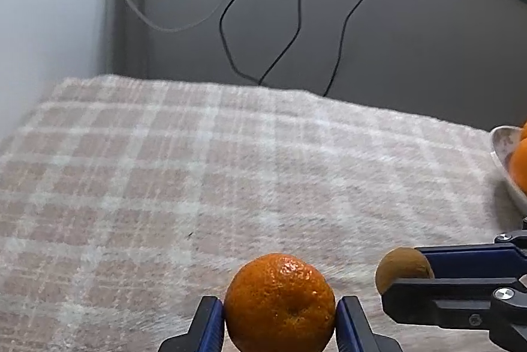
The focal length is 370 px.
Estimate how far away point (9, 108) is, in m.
0.249
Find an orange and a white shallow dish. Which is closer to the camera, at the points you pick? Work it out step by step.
Orange: at (279, 304), depth ≈ 11.1 cm
White shallow dish: at (502, 138), depth ≈ 30.3 cm
Compare the depths: 11.1 < 30.3
Answer: orange
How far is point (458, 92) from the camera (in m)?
0.630
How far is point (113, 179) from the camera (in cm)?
21.5
